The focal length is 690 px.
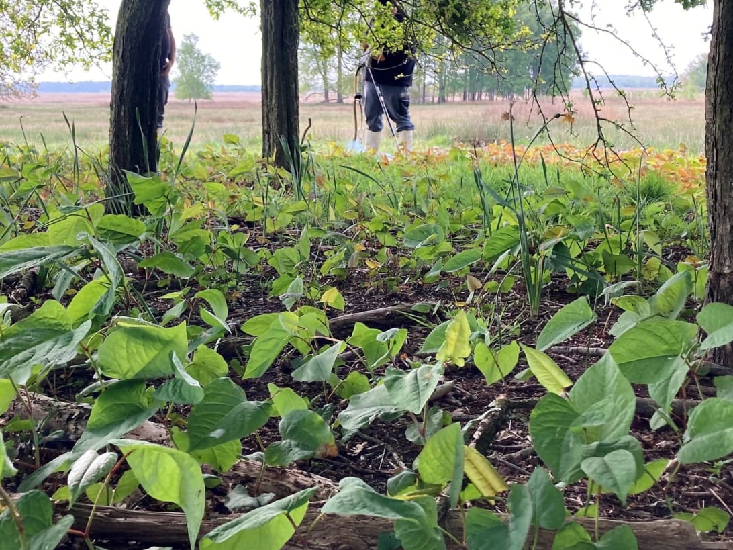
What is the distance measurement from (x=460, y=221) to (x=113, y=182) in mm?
1467

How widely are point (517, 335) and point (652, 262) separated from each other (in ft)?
1.67

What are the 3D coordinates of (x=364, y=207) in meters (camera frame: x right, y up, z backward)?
(-0.01, 0.29, -2.93)

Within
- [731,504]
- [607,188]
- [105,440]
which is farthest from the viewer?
[607,188]

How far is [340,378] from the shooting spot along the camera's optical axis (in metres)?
1.47

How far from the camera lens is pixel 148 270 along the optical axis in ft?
6.76

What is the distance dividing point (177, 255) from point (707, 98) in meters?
1.32

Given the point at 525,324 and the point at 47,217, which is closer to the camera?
the point at 525,324

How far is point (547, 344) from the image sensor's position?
1.03m

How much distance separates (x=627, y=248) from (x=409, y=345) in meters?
0.98

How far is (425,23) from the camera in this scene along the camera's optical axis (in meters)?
4.17

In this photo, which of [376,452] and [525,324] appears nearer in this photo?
[376,452]

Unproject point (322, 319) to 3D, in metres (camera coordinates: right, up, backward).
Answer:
(-0.08, -0.08, -1.27)

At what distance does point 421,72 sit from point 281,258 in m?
4.41

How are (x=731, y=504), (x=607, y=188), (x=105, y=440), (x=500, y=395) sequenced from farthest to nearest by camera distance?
(x=607, y=188) → (x=500, y=395) → (x=731, y=504) → (x=105, y=440)

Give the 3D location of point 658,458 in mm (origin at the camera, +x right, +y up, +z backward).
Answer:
(476, -301, -1166)

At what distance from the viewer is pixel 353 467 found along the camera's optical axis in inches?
44.2

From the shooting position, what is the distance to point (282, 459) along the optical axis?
0.91 m

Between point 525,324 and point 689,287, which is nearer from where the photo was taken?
point 689,287

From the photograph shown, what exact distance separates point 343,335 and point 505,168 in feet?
9.89

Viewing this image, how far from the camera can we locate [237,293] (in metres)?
1.97

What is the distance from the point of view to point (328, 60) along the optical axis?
8453mm

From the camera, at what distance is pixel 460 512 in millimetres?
832
